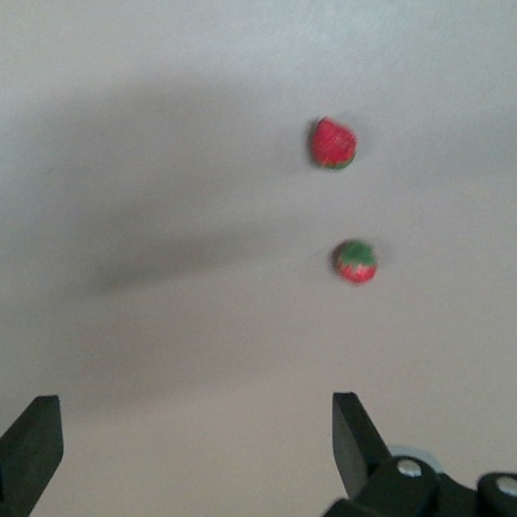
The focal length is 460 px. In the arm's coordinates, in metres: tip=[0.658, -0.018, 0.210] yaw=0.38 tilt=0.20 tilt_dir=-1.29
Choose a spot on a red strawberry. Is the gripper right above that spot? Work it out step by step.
Red strawberry: pixel (335, 142)
Where the gripper would land: (217, 221)
Error right in the image ≈ 0.087 m
Error up in the image ≈ 0.065 m
Image right, in the arm's axes = (cos(yaw), sin(yaw)) = (cos(0.38), sin(0.38)) = (0.929, 0.371)
Image up, in the arm's axes = (-sin(yaw), cos(yaw)) = (-0.371, 0.929)
Move = error right × image right + error up × image up = 0.087 × (0.929, 0.371) + 0.065 × (-0.371, 0.929) = (0.057, 0.093) m
New position = tip + move = (0.658, -0.018) + (0.057, 0.093) = (0.715, 0.075) m
Length of the move = √(0.057² + 0.093²) = 0.109 m
Lined up (within 0.02 m)? 0.109 ≥ 0.02, so no
